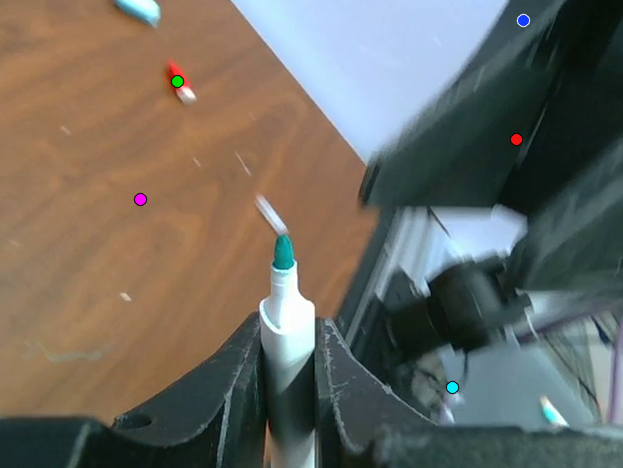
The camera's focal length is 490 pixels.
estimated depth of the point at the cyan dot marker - 23.3 inches
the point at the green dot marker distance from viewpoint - 19.0 inches
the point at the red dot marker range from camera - 6.2 inches
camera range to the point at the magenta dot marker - 15.6 inches
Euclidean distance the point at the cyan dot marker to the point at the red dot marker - 19.6 inches
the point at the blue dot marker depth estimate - 5.6 inches
